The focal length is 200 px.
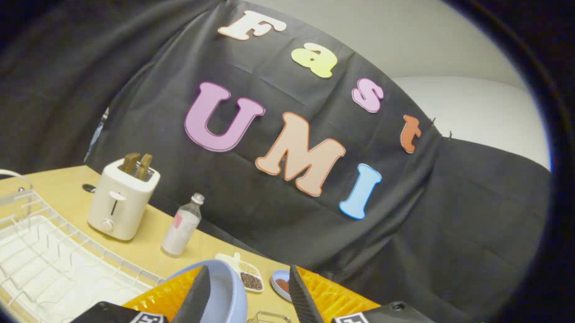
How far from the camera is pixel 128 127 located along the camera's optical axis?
0.725 m

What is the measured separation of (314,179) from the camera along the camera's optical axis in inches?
38.17

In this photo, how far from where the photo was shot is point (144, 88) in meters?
0.741

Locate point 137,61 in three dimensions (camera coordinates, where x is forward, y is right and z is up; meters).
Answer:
(0.645, -0.660, 0.592)

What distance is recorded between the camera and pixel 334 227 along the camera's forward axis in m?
0.977

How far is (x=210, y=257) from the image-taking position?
20.86 inches

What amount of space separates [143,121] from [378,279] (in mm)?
1585

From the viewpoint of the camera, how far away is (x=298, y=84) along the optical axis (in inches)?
38.84

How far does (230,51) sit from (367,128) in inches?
34.65

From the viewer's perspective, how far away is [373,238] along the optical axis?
3.386 feet

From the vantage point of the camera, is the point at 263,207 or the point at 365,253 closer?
the point at 263,207

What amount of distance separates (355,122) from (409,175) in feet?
1.811

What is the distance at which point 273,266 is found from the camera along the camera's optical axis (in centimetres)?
68.4

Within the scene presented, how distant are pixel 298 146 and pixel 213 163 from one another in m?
0.399

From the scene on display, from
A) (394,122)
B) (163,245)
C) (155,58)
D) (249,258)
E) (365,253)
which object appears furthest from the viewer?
(394,122)

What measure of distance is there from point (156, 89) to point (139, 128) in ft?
0.768

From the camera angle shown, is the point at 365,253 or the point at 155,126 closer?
the point at 155,126

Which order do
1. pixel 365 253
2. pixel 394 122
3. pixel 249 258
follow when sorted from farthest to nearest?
1. pixel 394 122
2. pixel 365 253
3. pixel 249 258

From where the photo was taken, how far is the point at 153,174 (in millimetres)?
510

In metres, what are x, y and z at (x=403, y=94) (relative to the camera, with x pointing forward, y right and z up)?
(1.245, 0.861, 0.589)

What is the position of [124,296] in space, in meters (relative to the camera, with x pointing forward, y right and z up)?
(0.178, -0.266, -0.252)

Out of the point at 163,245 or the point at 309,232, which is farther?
the point at 309,232

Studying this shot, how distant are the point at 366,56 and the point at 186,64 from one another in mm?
2417
